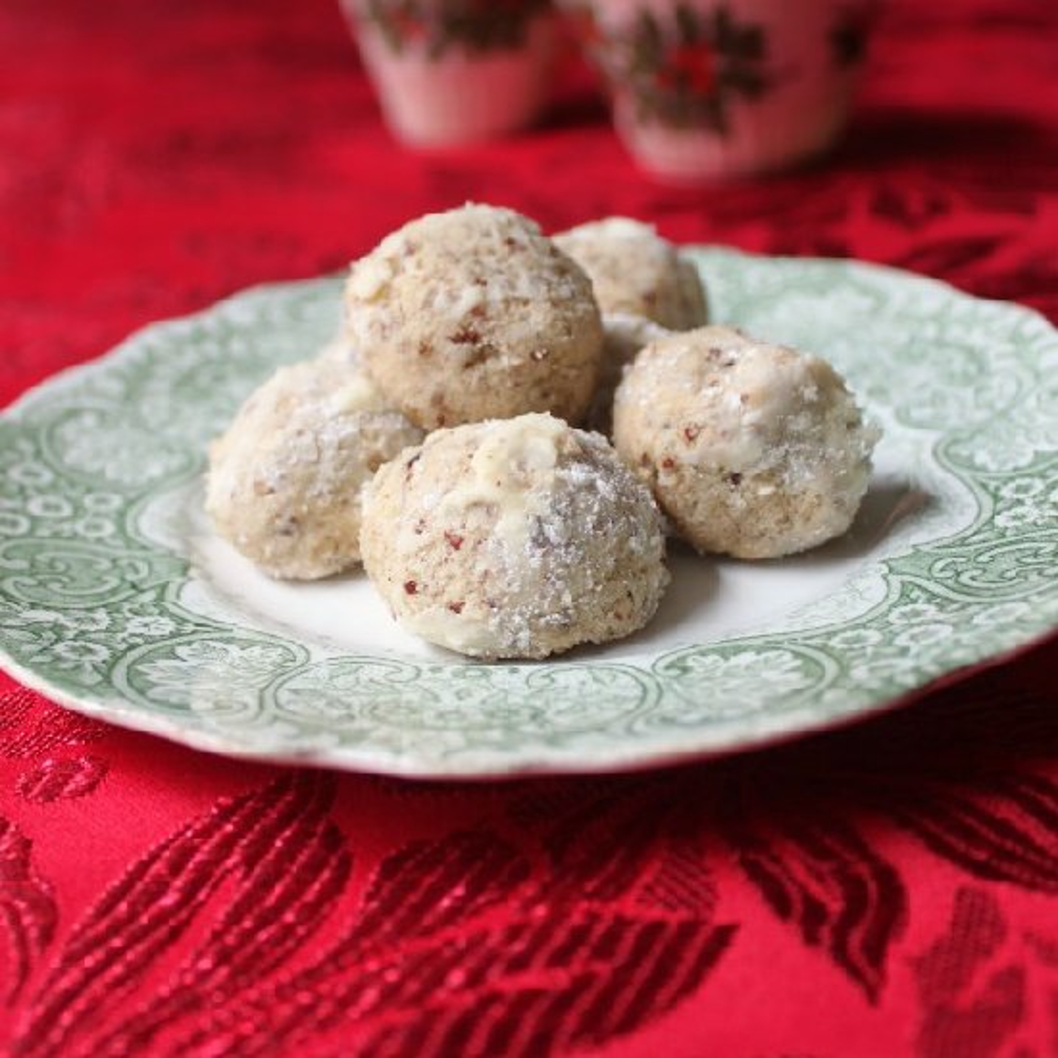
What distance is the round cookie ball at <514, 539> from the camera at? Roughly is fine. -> 31 centimetres.
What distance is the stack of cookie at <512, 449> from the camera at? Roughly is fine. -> 32 centimetres.
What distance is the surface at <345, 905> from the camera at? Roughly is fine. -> 28 centimetres.
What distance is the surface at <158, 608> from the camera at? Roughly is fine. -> 34 centimetres.
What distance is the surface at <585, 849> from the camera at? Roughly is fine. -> 29 centimetres.
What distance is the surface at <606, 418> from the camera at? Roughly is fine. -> 35 centimetres.
